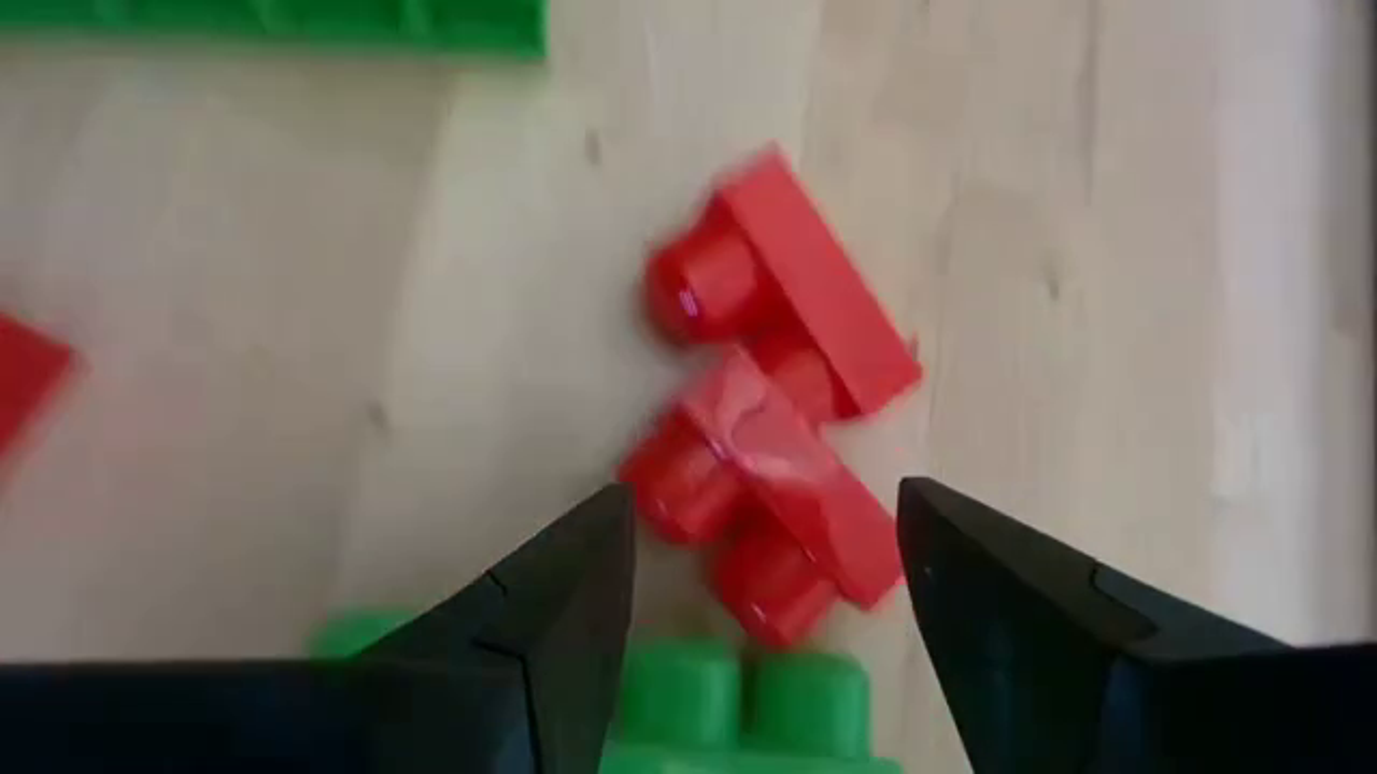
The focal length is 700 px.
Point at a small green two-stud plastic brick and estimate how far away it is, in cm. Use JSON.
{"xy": [777, 721], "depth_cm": 14.2}
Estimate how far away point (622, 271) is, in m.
0.174
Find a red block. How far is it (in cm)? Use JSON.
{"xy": [754, 280], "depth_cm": 15.1}
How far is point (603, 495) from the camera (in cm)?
10.1
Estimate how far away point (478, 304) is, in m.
0.165
